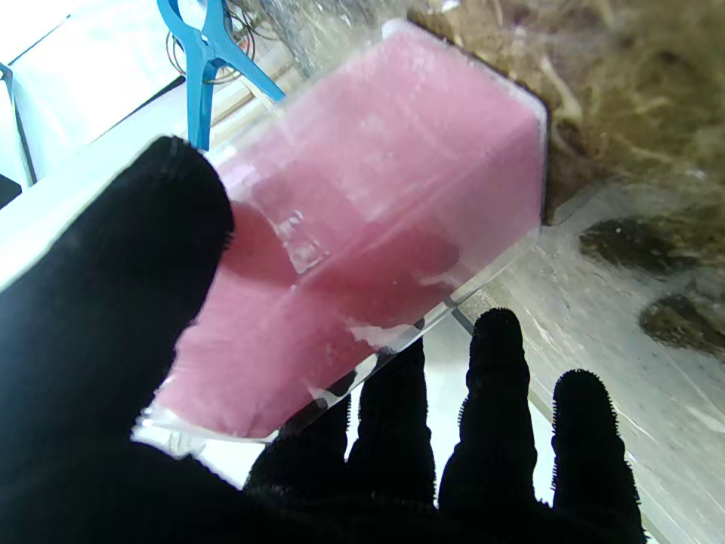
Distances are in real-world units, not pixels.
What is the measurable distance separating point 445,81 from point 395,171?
25 mm

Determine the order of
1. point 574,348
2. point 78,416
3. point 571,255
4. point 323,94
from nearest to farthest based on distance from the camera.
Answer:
1. point 78,416
2. point 323,94
3. point 571,255
4. point 574,348

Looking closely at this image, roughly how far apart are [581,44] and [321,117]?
5.5 cm

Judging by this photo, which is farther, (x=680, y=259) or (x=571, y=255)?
(x=571, y=255)

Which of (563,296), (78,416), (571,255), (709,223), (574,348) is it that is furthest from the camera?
(574,348)

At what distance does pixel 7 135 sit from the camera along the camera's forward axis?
8.800 feet

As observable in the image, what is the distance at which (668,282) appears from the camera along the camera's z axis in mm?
94

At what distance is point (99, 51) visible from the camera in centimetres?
243.3

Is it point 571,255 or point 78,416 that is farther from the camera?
point 571,255

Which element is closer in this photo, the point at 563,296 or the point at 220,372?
the point at 220,372

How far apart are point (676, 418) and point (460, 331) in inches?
14.60

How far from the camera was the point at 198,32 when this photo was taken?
0.339 m

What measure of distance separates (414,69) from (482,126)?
0.96 inches

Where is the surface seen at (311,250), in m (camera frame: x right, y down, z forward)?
(-0.010, -0.004, 0.080)

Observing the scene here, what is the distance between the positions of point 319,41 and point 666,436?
0.227m

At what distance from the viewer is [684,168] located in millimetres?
69

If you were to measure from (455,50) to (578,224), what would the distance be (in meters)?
0.055

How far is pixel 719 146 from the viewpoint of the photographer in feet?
0.201

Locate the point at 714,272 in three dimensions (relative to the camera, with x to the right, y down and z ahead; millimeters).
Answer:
(69, 0, 80)

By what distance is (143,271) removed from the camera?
0.052m

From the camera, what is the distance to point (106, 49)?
2.431 meters

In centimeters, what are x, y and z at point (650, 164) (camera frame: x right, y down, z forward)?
(5.3, -2.0, 7.5)

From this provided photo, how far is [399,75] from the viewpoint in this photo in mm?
97
